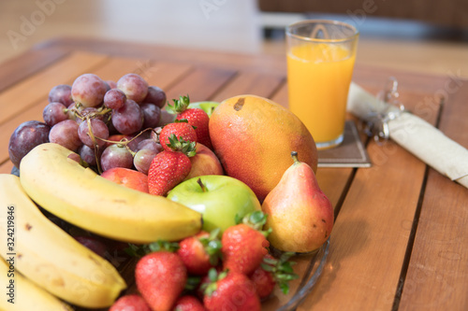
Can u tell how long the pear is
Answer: 3 in end to end.
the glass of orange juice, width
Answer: Somewhere near 3 in.
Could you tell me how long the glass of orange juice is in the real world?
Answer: It's about 5 in long.
